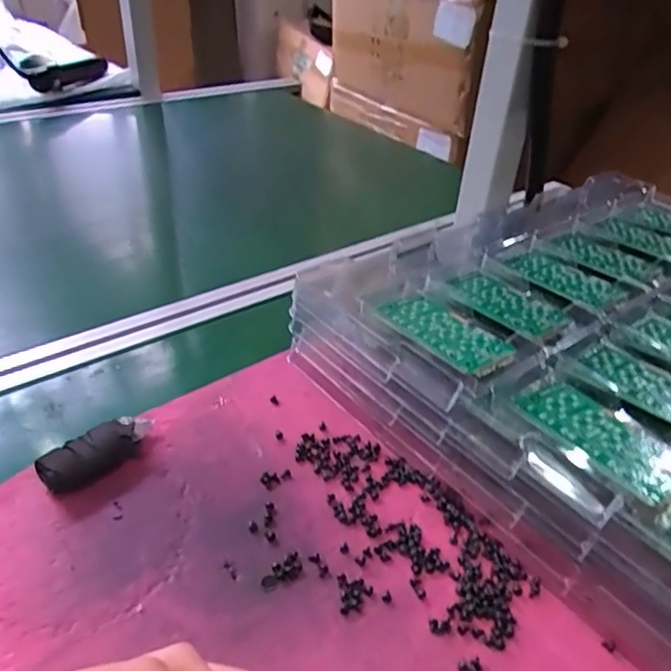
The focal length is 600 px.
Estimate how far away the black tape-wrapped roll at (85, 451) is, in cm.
37.5
